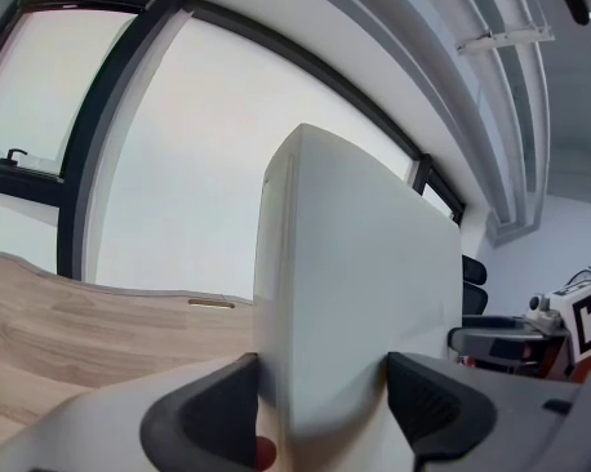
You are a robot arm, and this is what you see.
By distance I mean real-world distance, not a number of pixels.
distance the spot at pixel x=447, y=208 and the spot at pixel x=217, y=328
Approx. 198.7 cm.
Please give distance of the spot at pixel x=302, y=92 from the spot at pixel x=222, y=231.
Approx. 75.7 cm.
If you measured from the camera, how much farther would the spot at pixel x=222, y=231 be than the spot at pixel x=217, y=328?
Approx. 45.3 cm.
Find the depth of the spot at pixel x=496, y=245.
Approx. 182.2 cm.
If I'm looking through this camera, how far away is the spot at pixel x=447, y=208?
Approx. 150.3 cm.
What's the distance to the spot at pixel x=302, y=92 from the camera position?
Approx. 85.8 cm.
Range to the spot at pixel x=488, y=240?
Approx. 168.0 cm.
